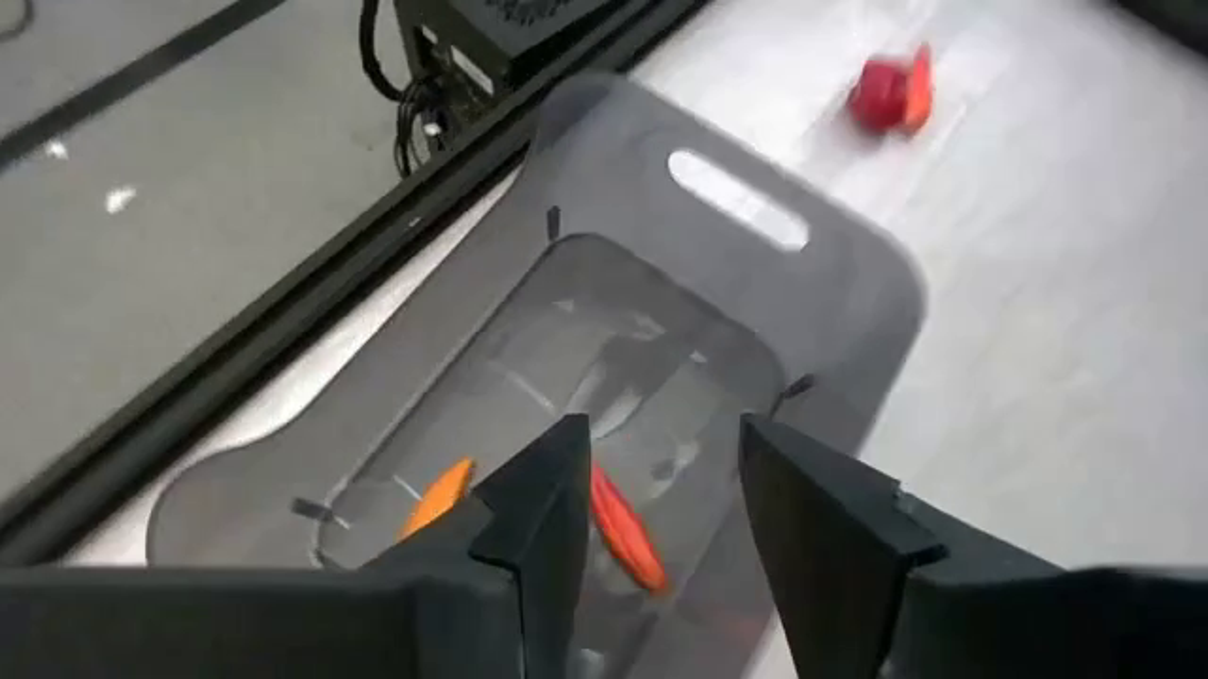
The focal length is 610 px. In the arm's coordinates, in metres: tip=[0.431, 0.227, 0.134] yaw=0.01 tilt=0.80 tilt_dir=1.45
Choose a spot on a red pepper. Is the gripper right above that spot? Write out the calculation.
Red pepper: pixel (618, 521)
Where the gripper would land: (590, 546)
Gap right in the picture ≈ 0.009 m
Gap up in the picture ≈ 0.008 m
Picture right, in the arm's axes = (cos(yaw), sin(yaw)) = (cos(0.01), sin(0.01)) = (1.000, 0.010)
Picture up, in the arm's axes = (-sin(yaw), cos(yaw)) = (-0.010, 1.000)
Move = gap right × picture right + gap up × picture up = 0.009 × (1.000, 0.010) + 0.008 × (-0.010, 1.000) = (0.009, 0.008) m
New position = tip + move = (0.431, 0.227) + (0.009, 0.008) = (0.440, 0.235) m
Length of the move = √(0.009² + 0.008²) = 0.012 m
Lined up (within 0.02 m)? 0.012 < 0.02, so yes
